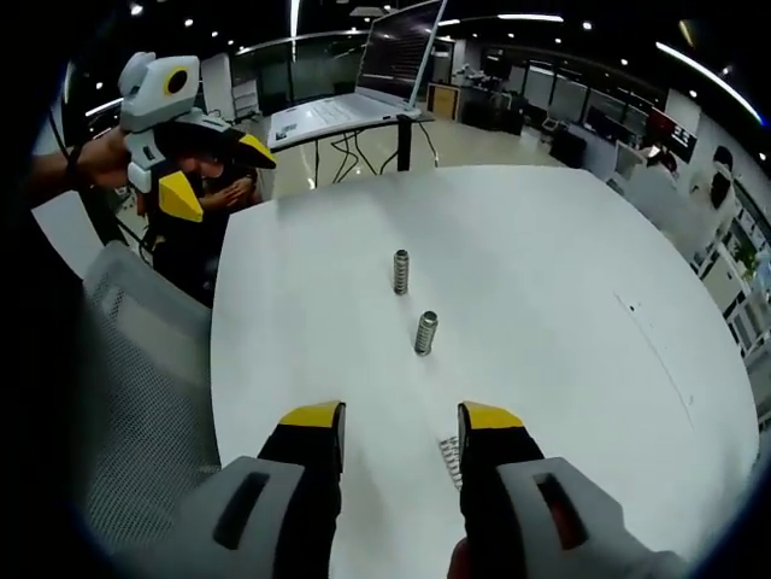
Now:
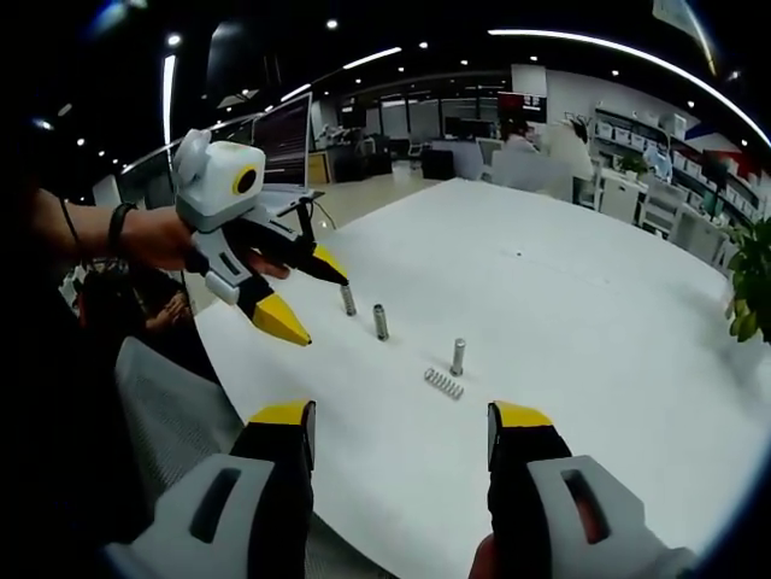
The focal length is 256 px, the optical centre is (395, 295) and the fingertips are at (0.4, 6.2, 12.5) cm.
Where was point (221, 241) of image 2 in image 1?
[149, 139]
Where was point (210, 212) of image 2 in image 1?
[140, 113]
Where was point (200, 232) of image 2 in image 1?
[132, 133]
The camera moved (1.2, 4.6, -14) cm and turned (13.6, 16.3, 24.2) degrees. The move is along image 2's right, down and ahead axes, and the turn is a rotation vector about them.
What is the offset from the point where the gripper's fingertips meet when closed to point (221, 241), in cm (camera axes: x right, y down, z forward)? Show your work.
Match in image 1: (149, 139)
Lens distortion: too large to triangulate
Estimated depth: about 17.2 cm
Right of the camera: about -14.4 cm
Down from the camera: about -4.4 cm
Offset = (right, down, depth) - fingertips = (-14.4, -4.4, 17.2) - (0.4, 6.2, 12.5) = (-14.8, -10.6, 4.7) cm
Is that point where the fingertips would close? no
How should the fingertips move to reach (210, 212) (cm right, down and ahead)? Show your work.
Match in image 1: (140, 113)
Lens distortion: too large to triangulate
Estimated depth: about 15.1 cm
Right of the camera: about -14.2 cm
Down from the camera: about -6.3 cm
Offset = (right, down, depth) - fingertips = (-14.2, -6.3, 15.1) - (0.4, 6.2, 12.5) = (-14.6, -12.5, 2.6) cm
Is that point where the fingertips would close? no
